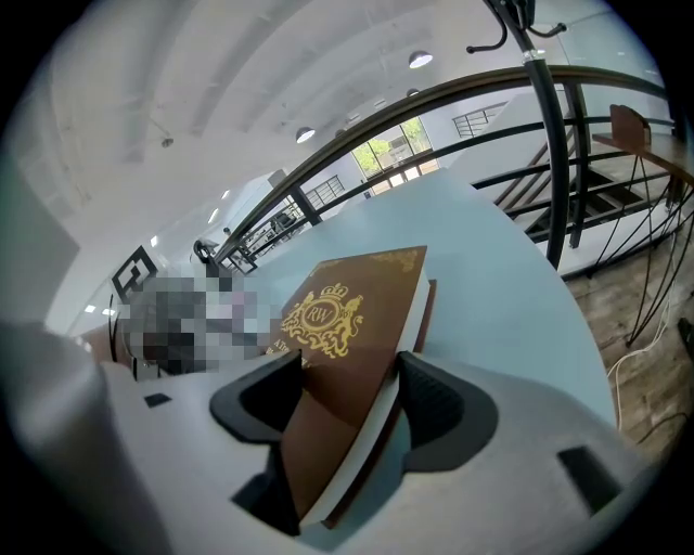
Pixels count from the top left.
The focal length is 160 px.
how about the spot at column 275, row 347, is it farther than 0.24 metres from the camera
Yes or no? -> no
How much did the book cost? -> Can't tell from the photo.
Which object has the greater depth, the spot at column 273, row 170 or the brown book at pixel column 348, row 315? -> The farther one is the spot at column 273, row 170.
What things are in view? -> A book held by a gripper, a light blue table, a dark railing, ceiling lamps, windows, a wooden-topped table with wire legs, and cables on the floor.
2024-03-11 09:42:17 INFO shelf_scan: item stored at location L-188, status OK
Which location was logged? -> L-188
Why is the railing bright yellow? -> The railing isn't yellow; it's dark.
